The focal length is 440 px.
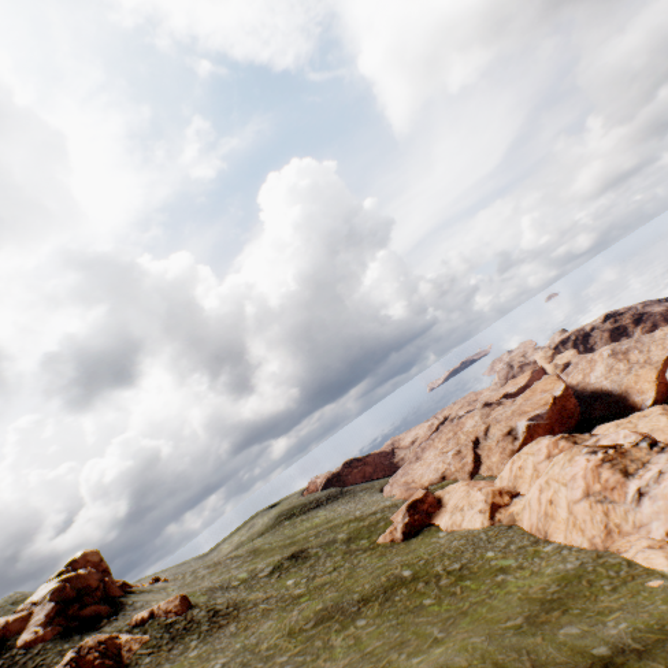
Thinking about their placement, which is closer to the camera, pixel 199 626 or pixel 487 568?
pixel 487 568

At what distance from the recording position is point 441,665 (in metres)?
18.6

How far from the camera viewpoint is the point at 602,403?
7930 cm

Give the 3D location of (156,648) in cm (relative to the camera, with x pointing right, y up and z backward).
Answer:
(-1495, -2661, -3654)

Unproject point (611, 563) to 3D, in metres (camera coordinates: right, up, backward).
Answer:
(17.65, -14.66, -27.55)

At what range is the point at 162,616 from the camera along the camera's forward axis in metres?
40.3

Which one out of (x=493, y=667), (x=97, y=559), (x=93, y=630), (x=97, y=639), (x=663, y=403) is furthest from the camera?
(x=663, y=403)

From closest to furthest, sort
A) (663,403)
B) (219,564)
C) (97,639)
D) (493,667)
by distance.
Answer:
(493,667) → (97,639) → (219,564) → (663,403)

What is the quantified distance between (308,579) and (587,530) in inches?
1069

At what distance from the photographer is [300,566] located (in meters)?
49.9

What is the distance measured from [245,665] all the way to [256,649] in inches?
79.1

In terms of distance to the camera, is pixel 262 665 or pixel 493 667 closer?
pixel 493 667

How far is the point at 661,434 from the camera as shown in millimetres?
47029

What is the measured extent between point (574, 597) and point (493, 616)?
459cm

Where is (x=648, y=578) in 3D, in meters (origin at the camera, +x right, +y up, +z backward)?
(17.66, -13.79, -24.30)

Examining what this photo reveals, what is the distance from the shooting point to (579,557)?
97.6 ft

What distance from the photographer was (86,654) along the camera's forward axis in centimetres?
3488

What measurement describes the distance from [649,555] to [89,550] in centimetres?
6062

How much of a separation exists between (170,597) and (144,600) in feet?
9.16

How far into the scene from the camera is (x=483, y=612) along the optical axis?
26055 mm

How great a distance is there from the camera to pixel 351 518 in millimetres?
67786

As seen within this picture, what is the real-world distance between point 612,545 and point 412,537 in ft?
80.6
